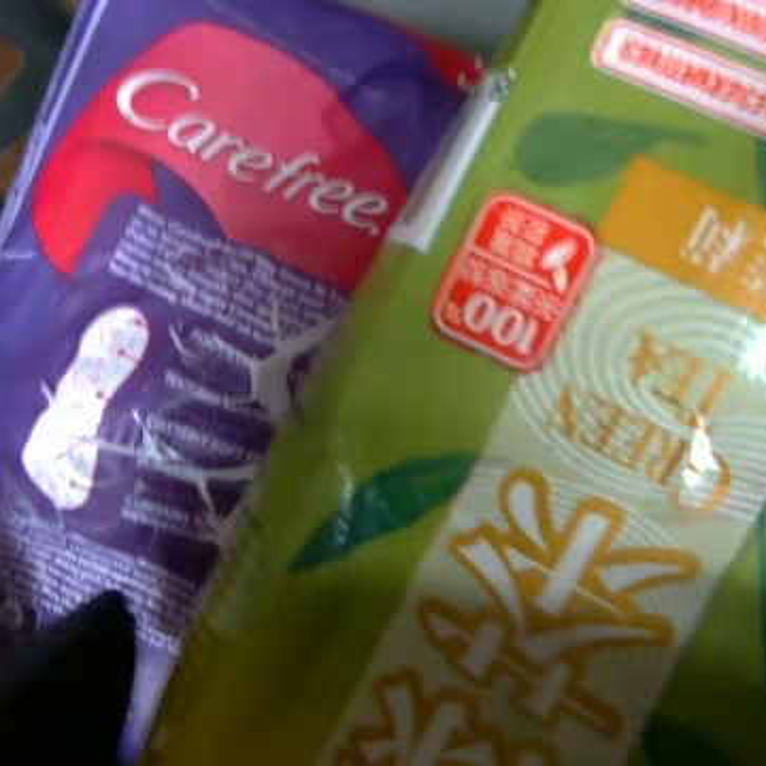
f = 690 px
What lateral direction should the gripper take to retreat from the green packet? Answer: left
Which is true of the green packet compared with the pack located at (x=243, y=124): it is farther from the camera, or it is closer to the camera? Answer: closer
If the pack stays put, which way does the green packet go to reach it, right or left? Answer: left
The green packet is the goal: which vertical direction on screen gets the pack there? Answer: down
